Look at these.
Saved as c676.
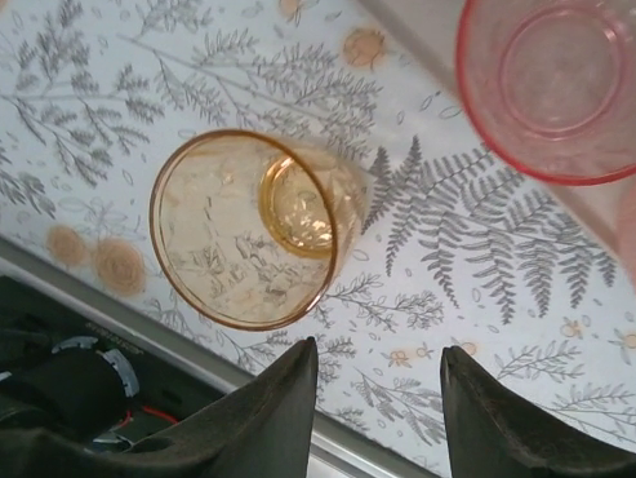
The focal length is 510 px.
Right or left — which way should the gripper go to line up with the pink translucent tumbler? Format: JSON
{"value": "right"}
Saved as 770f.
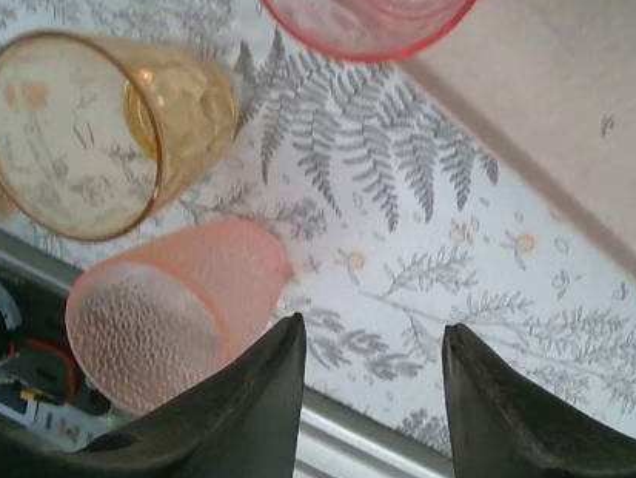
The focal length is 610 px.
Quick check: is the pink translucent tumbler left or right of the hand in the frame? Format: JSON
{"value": "left"}
